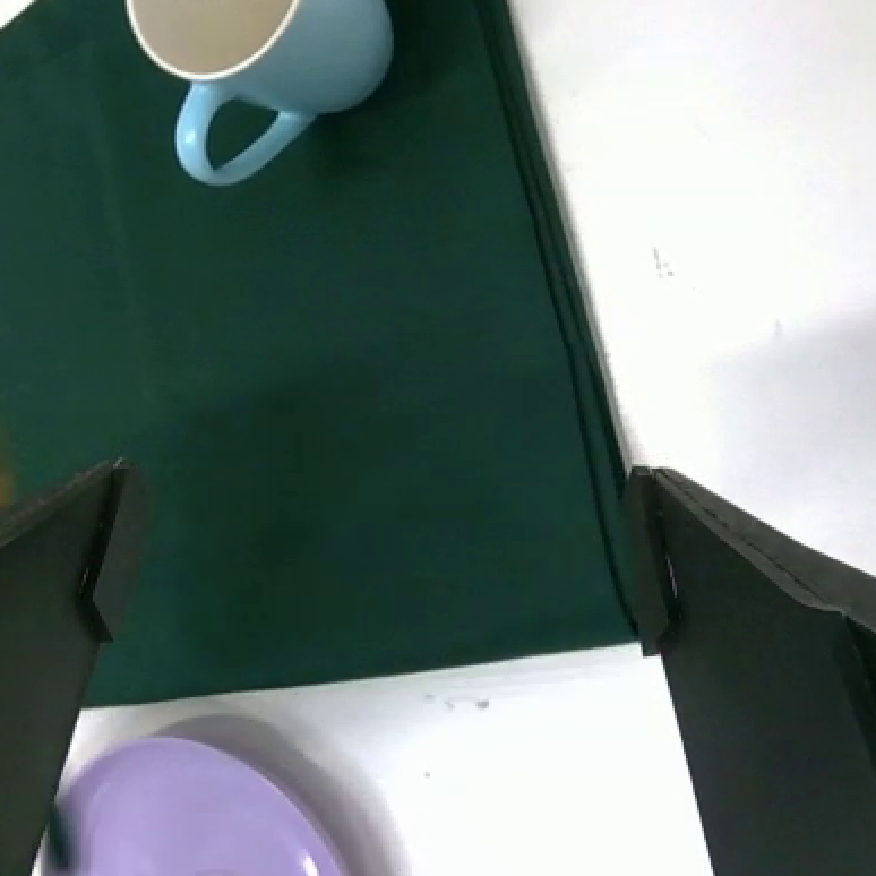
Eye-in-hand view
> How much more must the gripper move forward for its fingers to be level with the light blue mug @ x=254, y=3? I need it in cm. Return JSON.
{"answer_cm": 27.2}
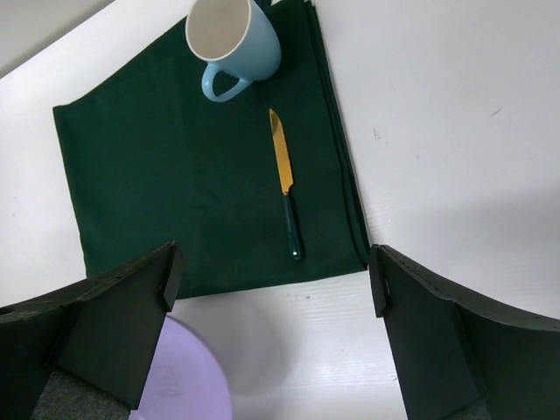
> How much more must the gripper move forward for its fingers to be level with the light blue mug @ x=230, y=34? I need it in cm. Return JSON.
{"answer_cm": 32.3}
